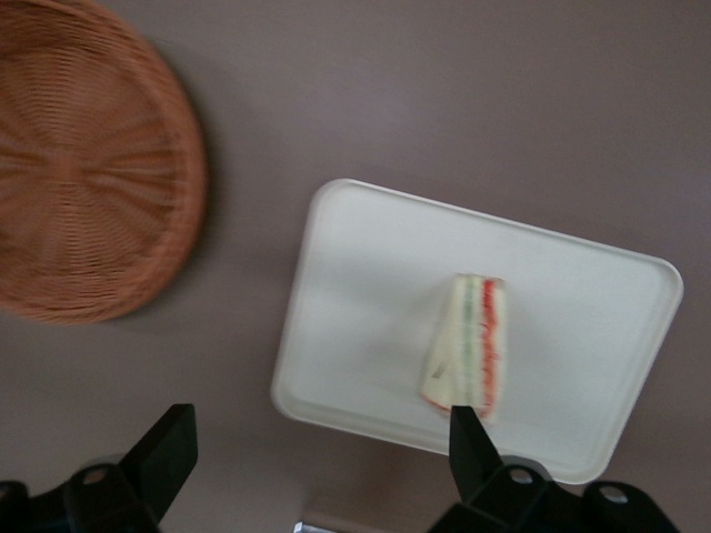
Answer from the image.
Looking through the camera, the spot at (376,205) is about 42.6 centimeters away.
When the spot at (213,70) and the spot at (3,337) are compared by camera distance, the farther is the spot at (3,337).
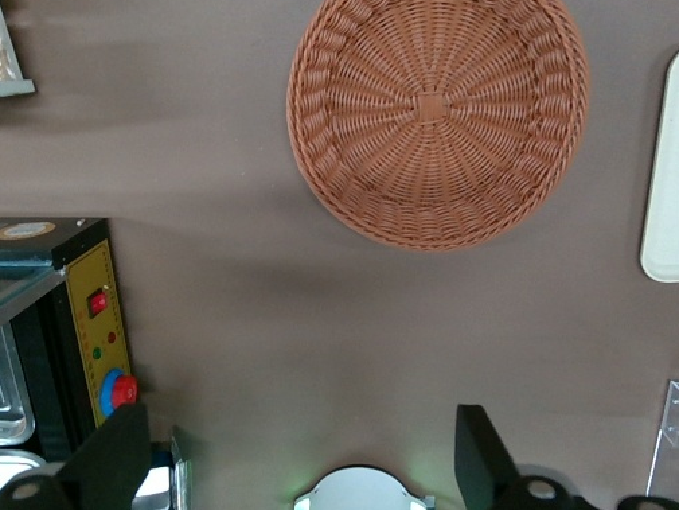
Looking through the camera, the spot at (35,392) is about 57.1 centimeters away.
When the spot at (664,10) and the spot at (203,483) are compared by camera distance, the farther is the spot at (203,483).
